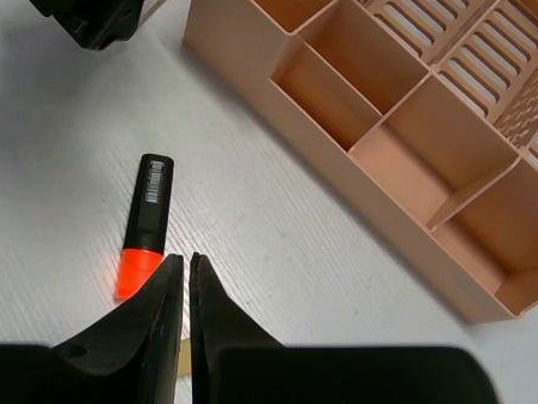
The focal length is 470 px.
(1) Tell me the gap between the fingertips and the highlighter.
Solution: The distance separating the highlighter from the fingertips is 17.0 cm.
